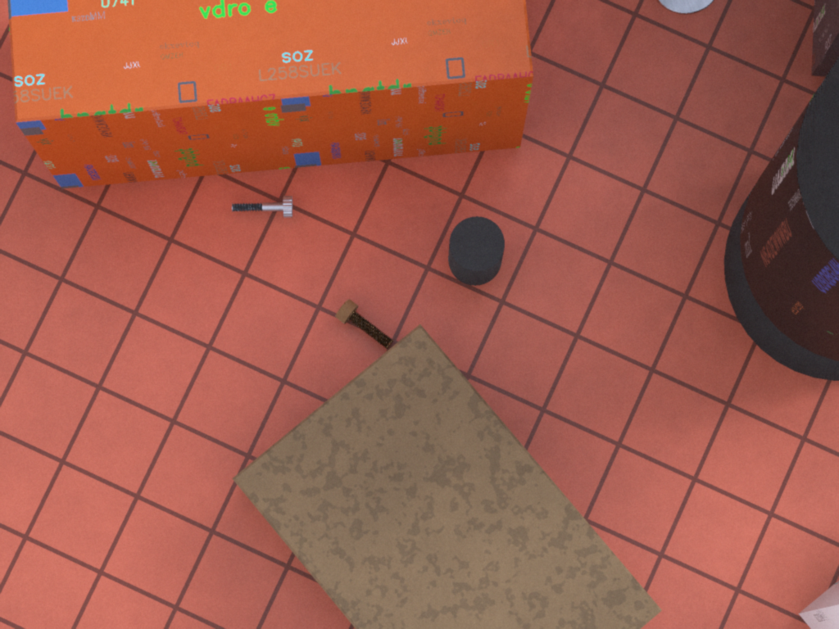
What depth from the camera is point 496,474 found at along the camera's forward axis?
72.0 cm

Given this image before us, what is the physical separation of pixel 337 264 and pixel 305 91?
0.098 m

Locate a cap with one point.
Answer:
(476, 251)

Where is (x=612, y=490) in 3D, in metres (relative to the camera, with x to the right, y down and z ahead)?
(0.063, 0.058, 0.755)

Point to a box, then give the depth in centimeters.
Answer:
[435, 510], 71.9 centimeters

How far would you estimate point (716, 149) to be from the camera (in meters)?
0.774

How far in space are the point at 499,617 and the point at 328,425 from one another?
0.262 ft

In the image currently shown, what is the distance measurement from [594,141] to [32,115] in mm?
196

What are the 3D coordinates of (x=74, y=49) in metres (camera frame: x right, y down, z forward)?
(-0.102, -0.078, 0.685)

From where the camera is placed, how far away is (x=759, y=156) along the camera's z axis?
77.4 centimetres

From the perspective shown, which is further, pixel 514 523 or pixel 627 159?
pixel 627 159

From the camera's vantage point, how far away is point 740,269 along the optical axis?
73.4 centimetres

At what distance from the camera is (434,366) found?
0.726 meters

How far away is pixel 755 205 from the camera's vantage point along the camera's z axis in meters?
0.698

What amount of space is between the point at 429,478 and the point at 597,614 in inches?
2.62

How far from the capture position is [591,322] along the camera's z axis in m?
0.764

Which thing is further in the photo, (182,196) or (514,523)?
(182,196)

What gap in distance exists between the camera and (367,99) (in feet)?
2.274
